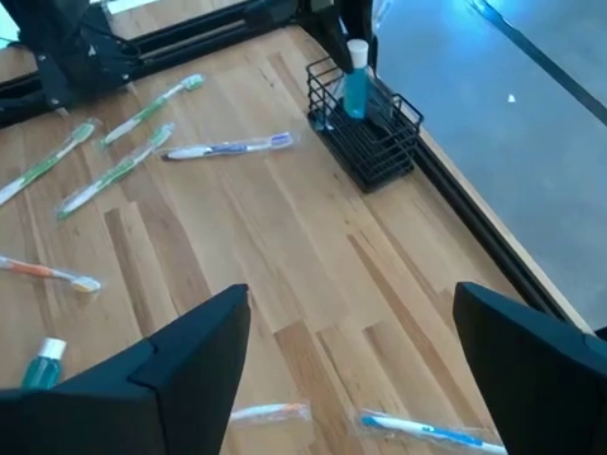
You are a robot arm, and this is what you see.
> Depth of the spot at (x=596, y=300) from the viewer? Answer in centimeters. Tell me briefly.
The camera sees the spot at (x=596, y=300) at a depth of 130.4 cm.
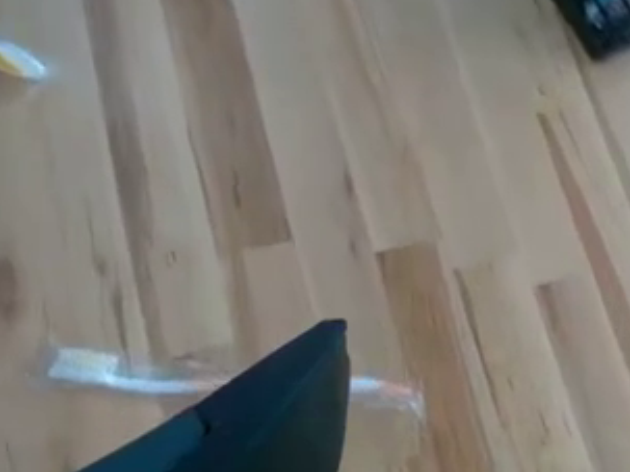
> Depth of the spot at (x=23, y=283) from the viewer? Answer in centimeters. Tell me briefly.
The camera sees the spot at (x=23, y=283) at a depth of 38.9 cm.
